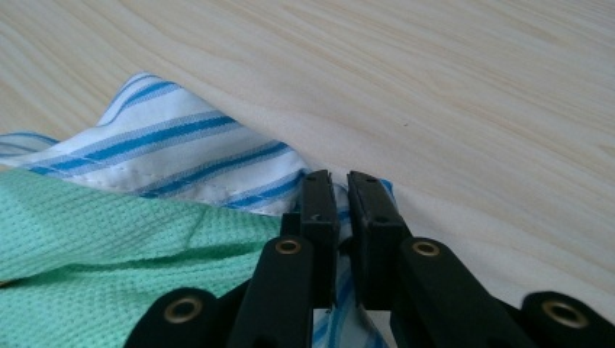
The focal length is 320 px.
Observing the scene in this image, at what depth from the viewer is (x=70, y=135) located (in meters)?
0.155

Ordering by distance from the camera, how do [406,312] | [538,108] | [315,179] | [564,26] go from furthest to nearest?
[564,26], [538,108], [315,179], [406,312]

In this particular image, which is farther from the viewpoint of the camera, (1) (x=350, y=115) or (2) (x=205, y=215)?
(1) (x=350, y=115)

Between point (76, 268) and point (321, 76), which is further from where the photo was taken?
point (321, 76)

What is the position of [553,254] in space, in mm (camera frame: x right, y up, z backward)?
(97, -32, -124)

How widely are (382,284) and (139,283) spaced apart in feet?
0.242

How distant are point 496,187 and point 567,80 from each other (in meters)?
0.077

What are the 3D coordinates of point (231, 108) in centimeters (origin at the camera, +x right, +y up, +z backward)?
(-3.8, 3.3, -15.9)

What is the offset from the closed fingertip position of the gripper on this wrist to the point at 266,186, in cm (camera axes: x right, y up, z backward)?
(-2.4, 0.2, -0.2)

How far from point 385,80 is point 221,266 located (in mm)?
121

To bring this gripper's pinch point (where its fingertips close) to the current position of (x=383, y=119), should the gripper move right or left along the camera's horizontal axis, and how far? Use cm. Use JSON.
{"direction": "right", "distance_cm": 2.8}

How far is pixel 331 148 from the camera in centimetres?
14.7

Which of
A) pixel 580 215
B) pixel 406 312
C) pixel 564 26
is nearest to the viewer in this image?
pixel 406 312

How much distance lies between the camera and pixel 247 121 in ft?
0.510

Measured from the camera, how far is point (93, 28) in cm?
18.8

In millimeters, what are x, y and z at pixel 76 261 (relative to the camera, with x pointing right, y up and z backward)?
(-72, -28, -98)

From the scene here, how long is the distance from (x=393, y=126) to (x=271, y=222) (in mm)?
78

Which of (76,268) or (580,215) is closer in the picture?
(76,268)

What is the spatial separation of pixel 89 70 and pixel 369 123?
0.156 m

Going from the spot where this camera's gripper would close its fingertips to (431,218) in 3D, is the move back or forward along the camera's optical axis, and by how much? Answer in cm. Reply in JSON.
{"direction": "forward", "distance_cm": 1.9}

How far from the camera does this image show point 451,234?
12.9 centimetres

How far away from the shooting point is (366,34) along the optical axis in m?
0.178

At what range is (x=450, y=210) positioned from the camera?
0.435 ft

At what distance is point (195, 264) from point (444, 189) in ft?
0.343

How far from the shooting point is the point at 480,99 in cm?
15.6

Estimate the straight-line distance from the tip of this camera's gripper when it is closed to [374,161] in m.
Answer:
0.040

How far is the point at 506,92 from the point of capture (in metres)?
0.157
